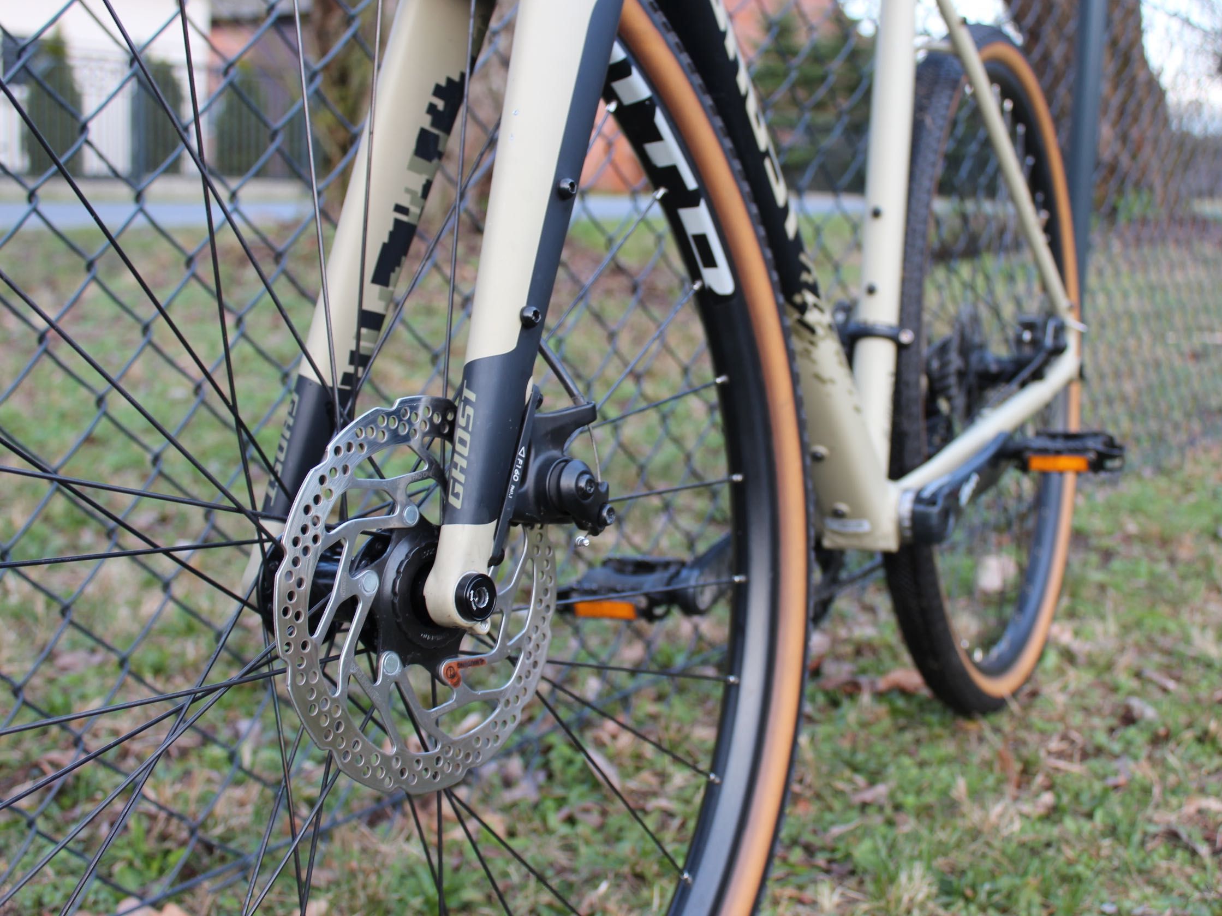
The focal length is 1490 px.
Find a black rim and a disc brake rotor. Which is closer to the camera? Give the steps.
Black rim: at (1012, 494), depth ≈ 131.6 cm
Disc brake rotor: at (354, 611), depth ≈ 71.9 cm
Depths: 71.9 < 131.6
Closer: disc brake rotor
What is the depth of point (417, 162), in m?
0.818
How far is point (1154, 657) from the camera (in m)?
1.236
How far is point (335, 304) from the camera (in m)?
0.806
